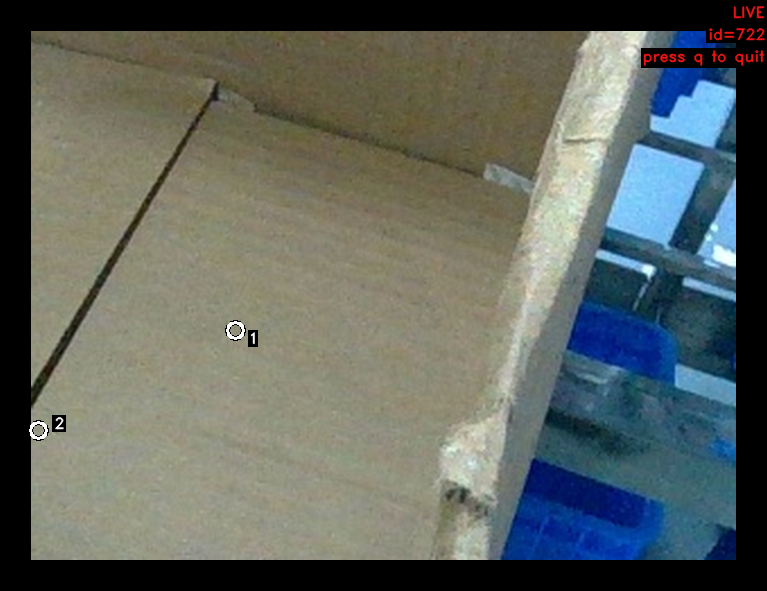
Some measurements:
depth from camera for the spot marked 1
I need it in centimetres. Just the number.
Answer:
30.4
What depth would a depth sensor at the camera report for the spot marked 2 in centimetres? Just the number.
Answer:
27.8
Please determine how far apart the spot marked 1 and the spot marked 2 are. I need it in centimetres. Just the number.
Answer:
7.1
